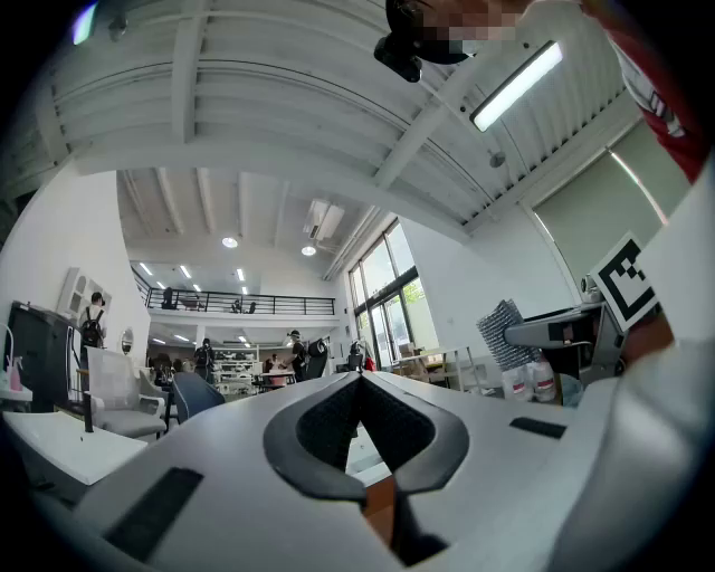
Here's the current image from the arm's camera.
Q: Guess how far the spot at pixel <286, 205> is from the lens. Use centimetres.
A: 503.1 centimetres
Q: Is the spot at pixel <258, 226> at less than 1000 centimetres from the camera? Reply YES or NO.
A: YES
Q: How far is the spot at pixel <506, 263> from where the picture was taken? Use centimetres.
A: 204.9 centimetres
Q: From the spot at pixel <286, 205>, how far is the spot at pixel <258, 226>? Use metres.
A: 1.536 metres
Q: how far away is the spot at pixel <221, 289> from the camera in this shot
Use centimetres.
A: 547.0 centimetres
